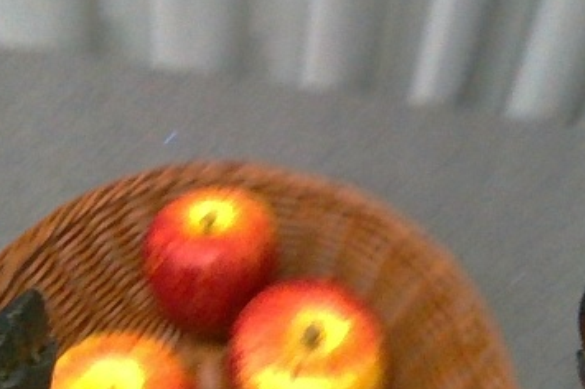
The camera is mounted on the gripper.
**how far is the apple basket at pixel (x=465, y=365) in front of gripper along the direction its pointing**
about 12.4 centimetres

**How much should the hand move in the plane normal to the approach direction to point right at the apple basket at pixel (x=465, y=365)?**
right: 8.9 centimetres / down: 15.1 centimetres

